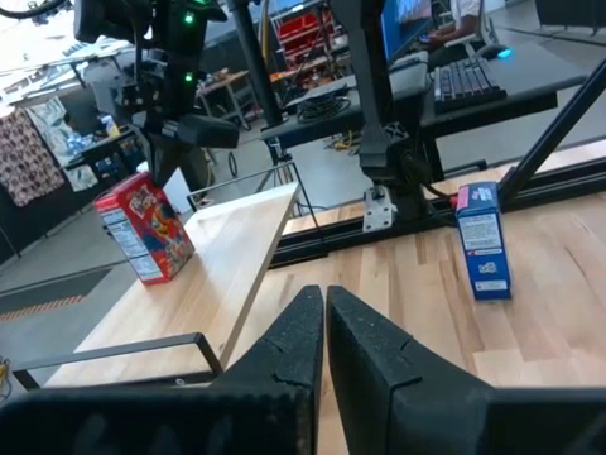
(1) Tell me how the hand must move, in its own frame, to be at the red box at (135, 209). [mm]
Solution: left 187, down 82 and forward 358
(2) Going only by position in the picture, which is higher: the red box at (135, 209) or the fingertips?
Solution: the red box at (135, 209)
